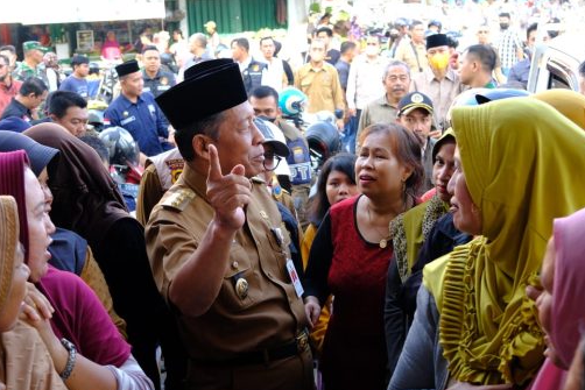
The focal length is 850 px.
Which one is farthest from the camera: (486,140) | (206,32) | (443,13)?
(443,13)

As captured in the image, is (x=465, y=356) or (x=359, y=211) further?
(x=359, y=211)

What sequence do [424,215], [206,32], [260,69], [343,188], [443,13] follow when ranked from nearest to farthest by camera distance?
[424,215] < [343,188] < [260,69] < [206,32] < [443,13]

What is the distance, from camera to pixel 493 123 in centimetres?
212

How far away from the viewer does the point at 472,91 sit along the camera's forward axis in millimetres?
3942

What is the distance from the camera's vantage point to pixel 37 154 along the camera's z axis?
284cm

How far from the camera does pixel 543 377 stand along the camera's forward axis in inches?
73.7

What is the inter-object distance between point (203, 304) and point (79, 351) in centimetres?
52

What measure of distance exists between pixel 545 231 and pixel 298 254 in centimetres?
176

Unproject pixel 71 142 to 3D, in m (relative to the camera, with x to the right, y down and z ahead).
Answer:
(-0.86, -0.20, 3.28)

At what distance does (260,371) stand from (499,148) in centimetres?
130

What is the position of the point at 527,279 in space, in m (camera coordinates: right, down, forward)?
(0.56, 0.20, 2.05)

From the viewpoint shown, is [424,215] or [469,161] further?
[424,215]

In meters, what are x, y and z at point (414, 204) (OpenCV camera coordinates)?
(0.50, 0.04, 3.53)

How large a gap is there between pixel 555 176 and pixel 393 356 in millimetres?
1074

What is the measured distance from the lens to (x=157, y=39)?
17.0 meters

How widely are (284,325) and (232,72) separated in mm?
924

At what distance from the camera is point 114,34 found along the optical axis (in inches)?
781

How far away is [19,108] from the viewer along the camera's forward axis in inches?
336

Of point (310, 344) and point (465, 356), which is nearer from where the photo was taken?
point (465, 356)

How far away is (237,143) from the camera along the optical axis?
120 inches

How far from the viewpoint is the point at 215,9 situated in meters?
21.2

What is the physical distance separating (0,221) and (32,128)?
1.74 metres
